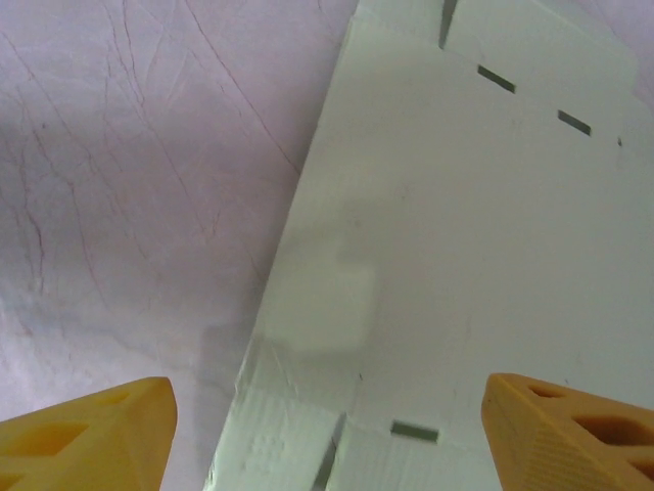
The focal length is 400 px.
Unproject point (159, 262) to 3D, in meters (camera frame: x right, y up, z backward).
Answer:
(-0.057, -0.005, -0.142)

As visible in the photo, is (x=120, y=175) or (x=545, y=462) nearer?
(x=545, y=462)

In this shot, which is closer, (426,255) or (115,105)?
(115,105)

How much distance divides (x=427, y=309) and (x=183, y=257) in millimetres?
96

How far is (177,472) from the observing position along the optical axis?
139 millimetres

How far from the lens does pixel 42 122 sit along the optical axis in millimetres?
133

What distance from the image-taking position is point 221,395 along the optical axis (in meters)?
0.145

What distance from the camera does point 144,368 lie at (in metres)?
0.138

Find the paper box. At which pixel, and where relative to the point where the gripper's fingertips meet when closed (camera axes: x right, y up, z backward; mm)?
[450, 256], offset (52, 31, -74)

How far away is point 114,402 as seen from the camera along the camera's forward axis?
0.078m

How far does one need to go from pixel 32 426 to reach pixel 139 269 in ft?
0.244

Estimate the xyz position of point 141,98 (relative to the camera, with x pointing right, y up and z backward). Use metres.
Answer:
(-0.065, 0.053, -0.143)

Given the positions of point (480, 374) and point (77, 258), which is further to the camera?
point (480, 374)

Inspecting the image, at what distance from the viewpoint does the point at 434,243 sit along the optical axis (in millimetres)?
165

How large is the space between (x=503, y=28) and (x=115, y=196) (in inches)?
7.27

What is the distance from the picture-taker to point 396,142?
0.539 feet

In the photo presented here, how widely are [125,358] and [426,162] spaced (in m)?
0.136

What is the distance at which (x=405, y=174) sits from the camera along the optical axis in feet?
0.537
